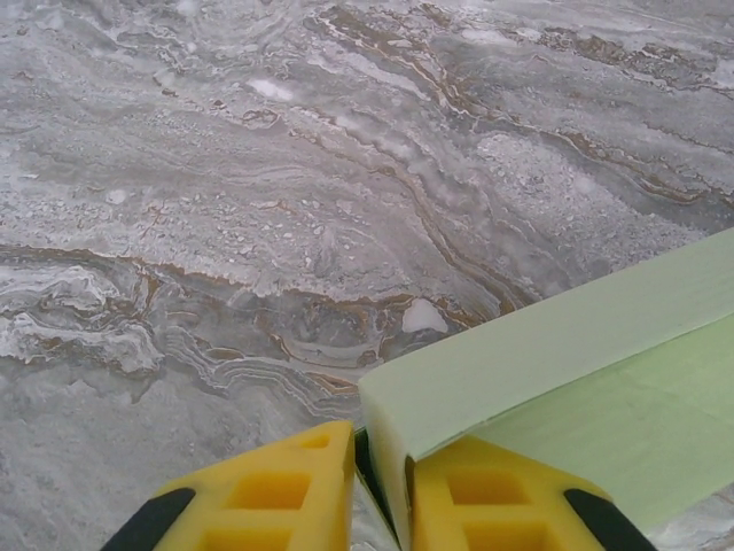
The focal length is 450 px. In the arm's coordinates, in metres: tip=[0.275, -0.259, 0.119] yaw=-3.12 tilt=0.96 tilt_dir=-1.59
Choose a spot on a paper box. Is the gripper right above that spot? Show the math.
Paper box: pixel (551, 367)
Spot straight below the gripper: (378, 445)
Gap right in the image ≈ 0.030 m
Gap up in the image ≈ 0.011 m
Image right, in the arm's axes = (cos(yaw), sin(yaw)) = (cos(-3.12), sin(-3.12)) = (-1.000, -0.022)
Image up, in the arm's axes = (-sin(yaw), cos(yaw)) = (0.022, -1.000)
Move = gap right × image right + gap up × image up = 0.030 × (-1.000, -0.022) + 0.011 × (0.022, -1.000) = (-0.030, -0.012) m
Target = tip + move = (0.275, -0.259) + (-0.030, -0.012) = (0.245, -0.271) m
Length of the move = √((-0.030)² + (-0.012)²) = 0.032 m
Lined up (within 0.02 m)? 0.032 ≥ 0.02, so no
